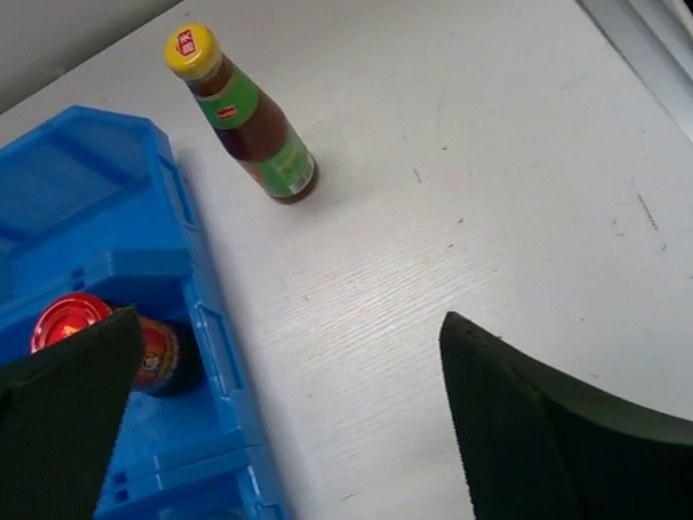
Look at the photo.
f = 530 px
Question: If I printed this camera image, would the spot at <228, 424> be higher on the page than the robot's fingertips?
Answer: no

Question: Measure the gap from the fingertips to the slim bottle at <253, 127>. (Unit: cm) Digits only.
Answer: 25

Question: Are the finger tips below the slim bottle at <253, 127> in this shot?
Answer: yes

